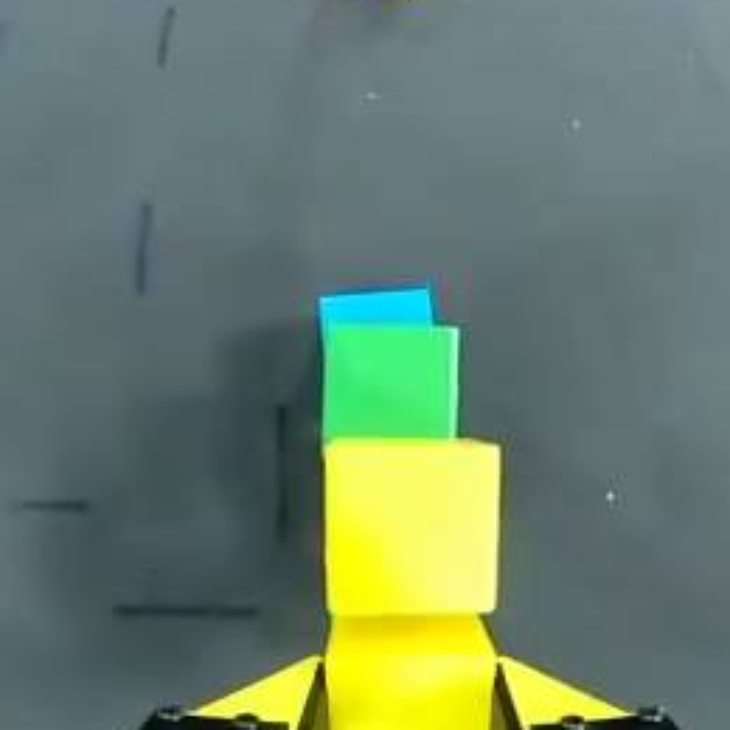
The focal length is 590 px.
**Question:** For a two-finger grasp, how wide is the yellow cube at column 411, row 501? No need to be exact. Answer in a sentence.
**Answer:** It's about 3 cm across.

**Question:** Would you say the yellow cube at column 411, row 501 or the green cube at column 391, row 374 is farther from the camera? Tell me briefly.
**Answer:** Looks like the green cube.

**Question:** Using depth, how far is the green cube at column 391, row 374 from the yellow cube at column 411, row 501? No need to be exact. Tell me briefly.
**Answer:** Straight line: 4 cm.

